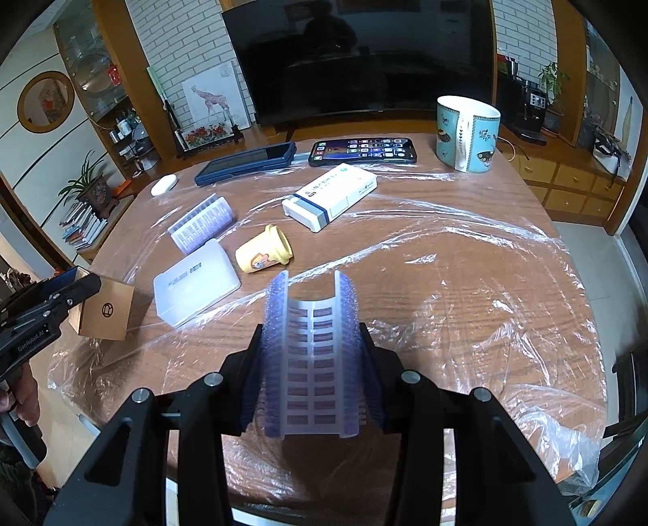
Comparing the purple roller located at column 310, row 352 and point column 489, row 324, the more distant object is point column 489, row 324.
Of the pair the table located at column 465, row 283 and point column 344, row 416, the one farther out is the table located at column 465, row 283.
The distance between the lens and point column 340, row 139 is 33.3cm.
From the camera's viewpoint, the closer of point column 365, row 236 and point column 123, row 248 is point column 365, row 236.
